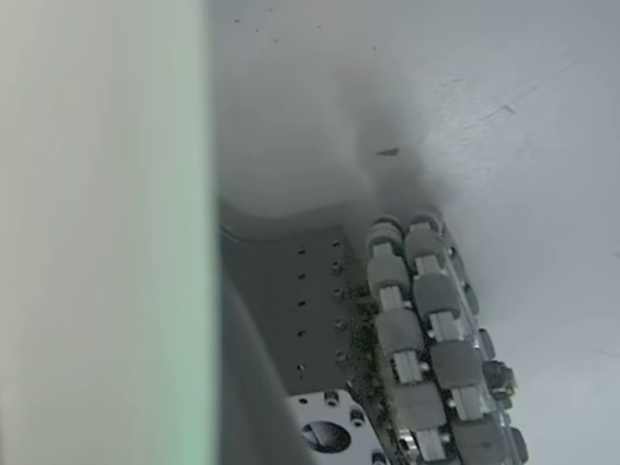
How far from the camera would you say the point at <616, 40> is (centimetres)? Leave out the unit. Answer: 42
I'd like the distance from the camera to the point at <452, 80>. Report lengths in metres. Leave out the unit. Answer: 0.44
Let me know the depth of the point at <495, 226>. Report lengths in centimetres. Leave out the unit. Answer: 49
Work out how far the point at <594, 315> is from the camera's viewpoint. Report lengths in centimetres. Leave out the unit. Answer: 53
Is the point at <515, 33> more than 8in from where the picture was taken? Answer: yep
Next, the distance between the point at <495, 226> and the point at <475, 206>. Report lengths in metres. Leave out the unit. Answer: 0.02
